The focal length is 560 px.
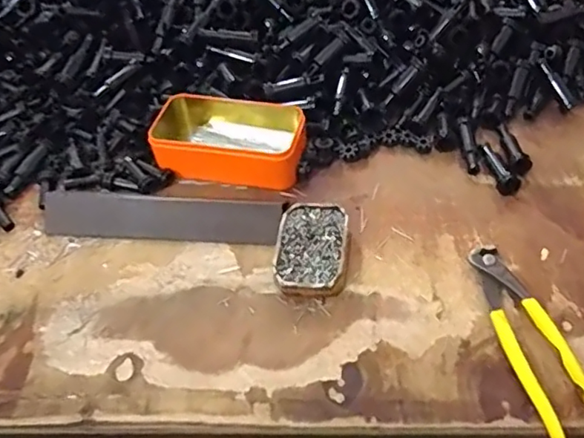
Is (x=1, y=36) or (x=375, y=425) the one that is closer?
(x=375, y=425)

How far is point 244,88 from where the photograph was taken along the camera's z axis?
0.609m

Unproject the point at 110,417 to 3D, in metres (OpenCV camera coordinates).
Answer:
(-0.130, 0.144, 0.448)

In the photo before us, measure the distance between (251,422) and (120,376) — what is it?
4.27 inches

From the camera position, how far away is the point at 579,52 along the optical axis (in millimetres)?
600

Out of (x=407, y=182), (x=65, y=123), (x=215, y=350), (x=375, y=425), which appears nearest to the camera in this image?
(x=375, y=425)

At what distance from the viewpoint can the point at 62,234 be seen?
55.1 cm

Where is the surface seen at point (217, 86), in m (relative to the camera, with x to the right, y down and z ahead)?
(-0.083, -0.152, 0.647)

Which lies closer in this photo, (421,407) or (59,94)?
(421,407)

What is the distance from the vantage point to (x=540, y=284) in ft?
1.527

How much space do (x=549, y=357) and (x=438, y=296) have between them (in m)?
0.099

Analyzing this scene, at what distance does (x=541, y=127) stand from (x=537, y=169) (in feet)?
0.219

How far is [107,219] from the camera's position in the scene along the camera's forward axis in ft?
1.817

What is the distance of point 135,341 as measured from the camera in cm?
48.2

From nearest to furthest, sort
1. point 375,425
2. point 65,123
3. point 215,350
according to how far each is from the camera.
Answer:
point 375,425 < point 215,350 < point 65,123

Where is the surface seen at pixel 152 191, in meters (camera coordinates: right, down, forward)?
(-0.131, -0.027, 0.562)

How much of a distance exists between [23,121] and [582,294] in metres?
0.574

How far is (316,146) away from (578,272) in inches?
10.85

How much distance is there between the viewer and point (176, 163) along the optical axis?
577 mm

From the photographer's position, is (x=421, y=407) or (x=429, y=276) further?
(x=429, y=276)

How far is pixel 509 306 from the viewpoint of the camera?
0.456 metres

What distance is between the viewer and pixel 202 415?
437mm

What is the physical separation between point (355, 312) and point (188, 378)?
13.9 centimetres
